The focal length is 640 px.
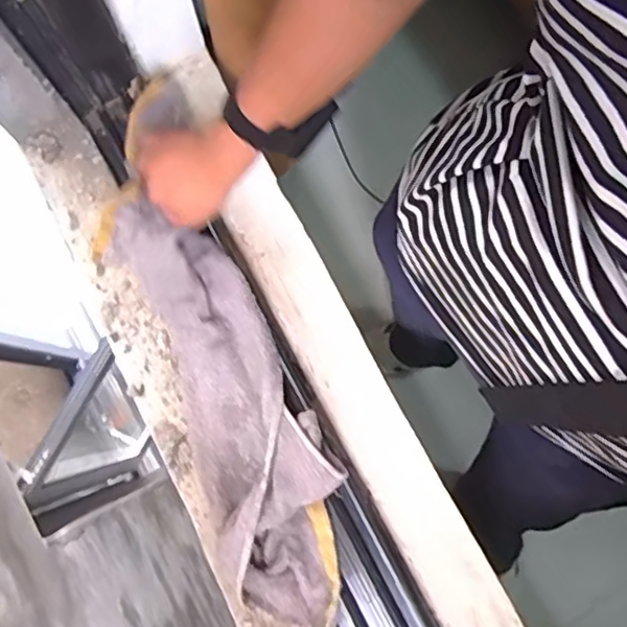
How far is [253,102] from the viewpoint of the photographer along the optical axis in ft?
1.613

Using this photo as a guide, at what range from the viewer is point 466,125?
0.439 meters

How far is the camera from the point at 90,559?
1.720m

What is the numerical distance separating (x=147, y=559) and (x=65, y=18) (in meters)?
1.800

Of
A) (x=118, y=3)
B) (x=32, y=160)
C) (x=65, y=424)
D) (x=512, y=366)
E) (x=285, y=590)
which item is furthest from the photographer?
(x=65, y=424)

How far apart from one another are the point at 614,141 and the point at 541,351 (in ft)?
0.587

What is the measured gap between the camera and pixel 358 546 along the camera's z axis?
63.8 centimetres

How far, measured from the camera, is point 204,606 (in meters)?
2.399

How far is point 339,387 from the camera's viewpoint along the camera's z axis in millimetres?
696

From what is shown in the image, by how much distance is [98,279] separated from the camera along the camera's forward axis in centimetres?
71.1

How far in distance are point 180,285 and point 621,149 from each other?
46.7 centimetres

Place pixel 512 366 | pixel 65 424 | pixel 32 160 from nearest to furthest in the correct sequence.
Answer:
pixel 512 366
pixel 32 160
pixel 65 424

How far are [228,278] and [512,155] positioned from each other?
0.333 m

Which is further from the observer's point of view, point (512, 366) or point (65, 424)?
point (65, 424)

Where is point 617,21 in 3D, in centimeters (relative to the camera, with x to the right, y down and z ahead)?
(10.8, -10.4, 21.8)

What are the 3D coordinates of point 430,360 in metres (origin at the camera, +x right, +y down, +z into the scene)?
(0.232, 0.085, 1.312)

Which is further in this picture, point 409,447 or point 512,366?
point 409,447

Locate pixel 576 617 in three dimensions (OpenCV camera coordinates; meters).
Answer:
(0.491, 0.557, 1.301)

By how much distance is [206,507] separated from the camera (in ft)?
2.229

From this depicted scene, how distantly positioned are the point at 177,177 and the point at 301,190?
2.503ft

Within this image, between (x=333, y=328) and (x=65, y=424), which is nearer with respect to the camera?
(x=333, y=328)

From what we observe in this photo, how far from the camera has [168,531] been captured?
2.490 metres

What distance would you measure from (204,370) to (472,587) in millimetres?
338
